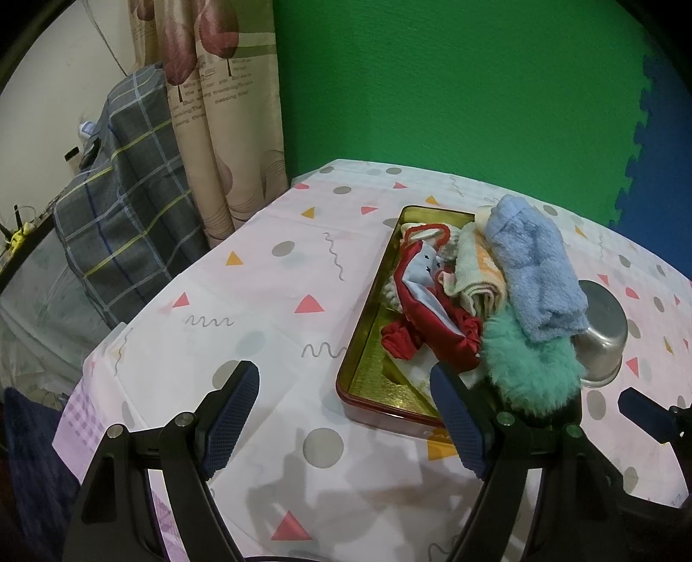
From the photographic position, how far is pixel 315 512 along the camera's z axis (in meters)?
0.138

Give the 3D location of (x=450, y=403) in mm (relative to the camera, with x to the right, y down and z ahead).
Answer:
(40, 42, 90)

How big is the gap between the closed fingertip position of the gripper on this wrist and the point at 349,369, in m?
0.060

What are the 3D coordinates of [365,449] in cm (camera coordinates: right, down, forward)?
(1.5, 11.2, 16.8)

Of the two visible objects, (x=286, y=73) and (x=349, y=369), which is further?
(x=286, y=73)

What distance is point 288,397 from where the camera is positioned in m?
0.201

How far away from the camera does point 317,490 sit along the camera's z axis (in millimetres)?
150

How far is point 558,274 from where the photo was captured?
133 millimetres

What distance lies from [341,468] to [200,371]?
156 mm

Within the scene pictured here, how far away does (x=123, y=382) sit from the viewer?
20.8 centimetres

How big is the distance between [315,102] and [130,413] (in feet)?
2.156

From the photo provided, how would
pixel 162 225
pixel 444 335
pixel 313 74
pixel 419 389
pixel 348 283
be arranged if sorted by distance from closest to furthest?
pixel 444 335 < pixel 419 389 < pixel 348 283 < pixel 313 74 < pixel 162 225

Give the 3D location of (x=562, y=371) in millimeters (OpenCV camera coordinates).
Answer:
(142, 51, 126)

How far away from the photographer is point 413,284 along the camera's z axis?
16.5 centimetres

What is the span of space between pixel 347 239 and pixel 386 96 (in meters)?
0.340

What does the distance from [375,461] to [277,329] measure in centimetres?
14.9

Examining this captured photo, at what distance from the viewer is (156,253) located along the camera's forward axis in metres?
0.537

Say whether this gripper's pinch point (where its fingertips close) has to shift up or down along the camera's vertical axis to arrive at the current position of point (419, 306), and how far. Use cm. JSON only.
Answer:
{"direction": "up", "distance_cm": 2.7}

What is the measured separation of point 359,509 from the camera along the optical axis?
0.452ft

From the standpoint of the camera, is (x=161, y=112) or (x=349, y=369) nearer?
(x=349, y=369)

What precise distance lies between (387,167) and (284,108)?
1.039ft

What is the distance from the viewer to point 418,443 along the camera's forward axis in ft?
0.549

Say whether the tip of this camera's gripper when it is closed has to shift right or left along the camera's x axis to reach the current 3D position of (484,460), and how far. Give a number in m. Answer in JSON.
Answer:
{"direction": "right", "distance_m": 0.041}

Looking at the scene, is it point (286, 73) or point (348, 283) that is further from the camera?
point (286, 73)

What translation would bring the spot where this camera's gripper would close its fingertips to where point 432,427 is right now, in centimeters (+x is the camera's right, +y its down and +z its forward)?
(5.4, 4.7, 1.2)

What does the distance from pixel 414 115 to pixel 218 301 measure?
1.539 ft

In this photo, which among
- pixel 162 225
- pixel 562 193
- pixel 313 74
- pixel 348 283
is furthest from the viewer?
pixel 162 225
